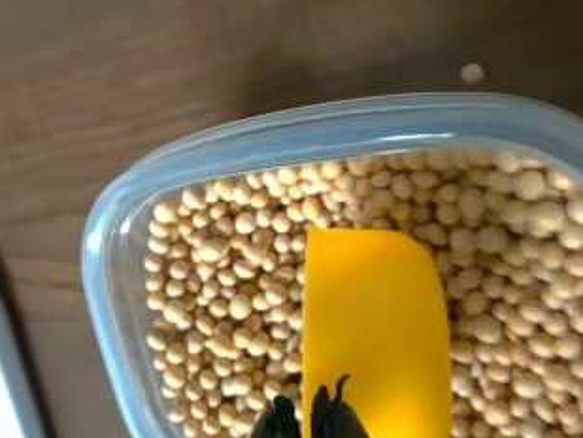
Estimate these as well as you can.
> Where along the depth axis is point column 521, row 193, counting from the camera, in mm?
Its depth is about 144mm.
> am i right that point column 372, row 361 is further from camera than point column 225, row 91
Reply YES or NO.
NO
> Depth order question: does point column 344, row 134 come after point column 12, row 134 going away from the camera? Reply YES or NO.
NO
